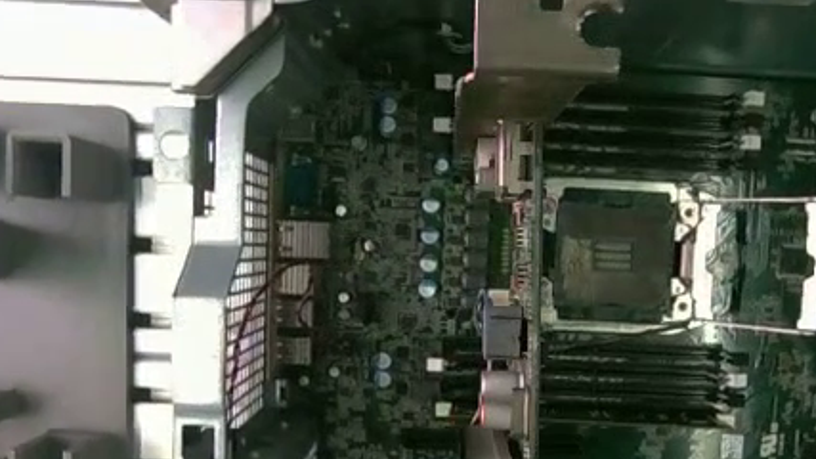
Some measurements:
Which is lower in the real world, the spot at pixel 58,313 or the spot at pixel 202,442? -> The spot at pixel 58,313
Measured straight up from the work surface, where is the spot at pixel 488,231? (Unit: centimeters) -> 1.7 cm
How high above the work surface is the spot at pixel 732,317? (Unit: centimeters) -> 1.7 cm
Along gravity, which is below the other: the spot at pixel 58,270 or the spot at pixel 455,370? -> The spot at pixel 58,270
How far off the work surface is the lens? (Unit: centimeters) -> 39.2 cm
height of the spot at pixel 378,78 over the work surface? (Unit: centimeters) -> 1.8 cm
